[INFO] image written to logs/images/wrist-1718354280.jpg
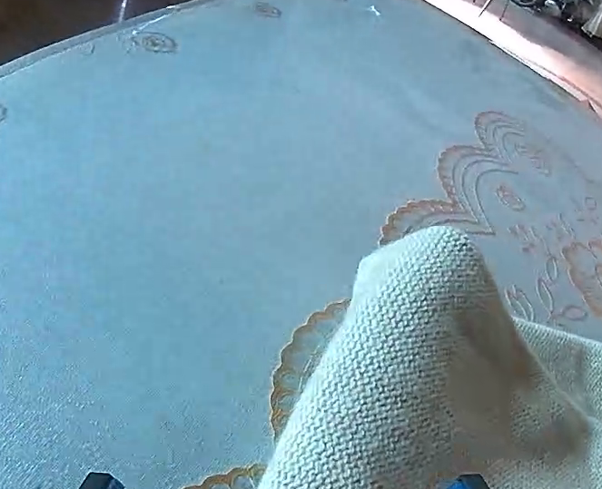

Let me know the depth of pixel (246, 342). 17.0 centimetres
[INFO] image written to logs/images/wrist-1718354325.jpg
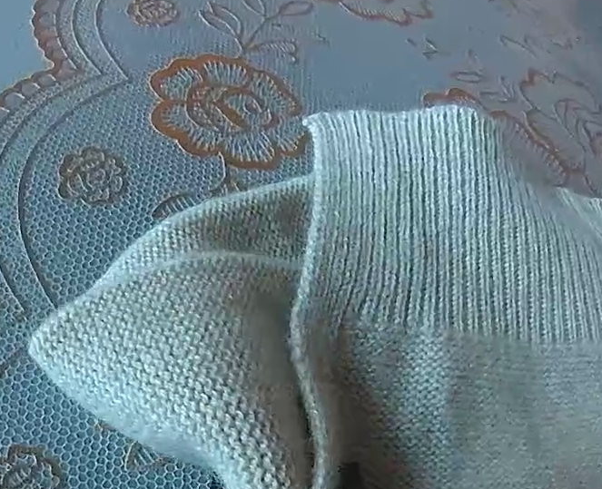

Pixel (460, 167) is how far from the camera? 16.7 centimetres
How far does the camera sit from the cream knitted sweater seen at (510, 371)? 14.6 centimetres
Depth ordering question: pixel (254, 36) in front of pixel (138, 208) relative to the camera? No
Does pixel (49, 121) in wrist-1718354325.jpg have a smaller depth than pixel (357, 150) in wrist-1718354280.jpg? Yes
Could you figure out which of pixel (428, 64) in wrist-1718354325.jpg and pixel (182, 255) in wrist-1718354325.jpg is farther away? Pixel (428, 64) in wrist-1718354325.jpg
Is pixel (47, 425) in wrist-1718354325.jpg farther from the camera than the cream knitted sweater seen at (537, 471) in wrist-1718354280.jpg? No
